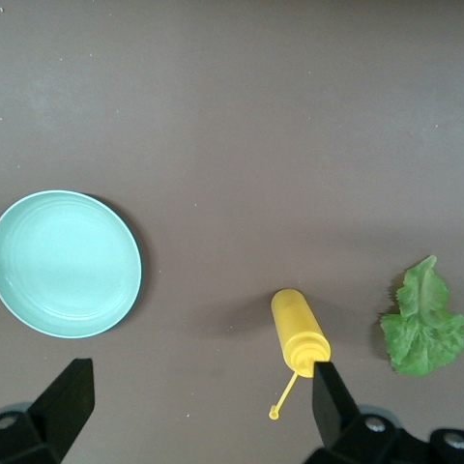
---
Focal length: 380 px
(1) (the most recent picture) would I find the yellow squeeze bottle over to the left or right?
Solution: right
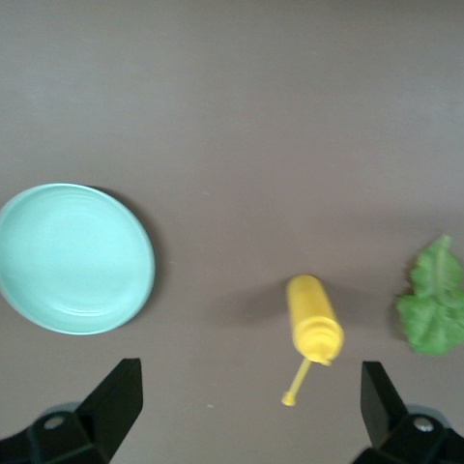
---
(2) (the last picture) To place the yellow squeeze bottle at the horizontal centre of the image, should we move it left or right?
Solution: left
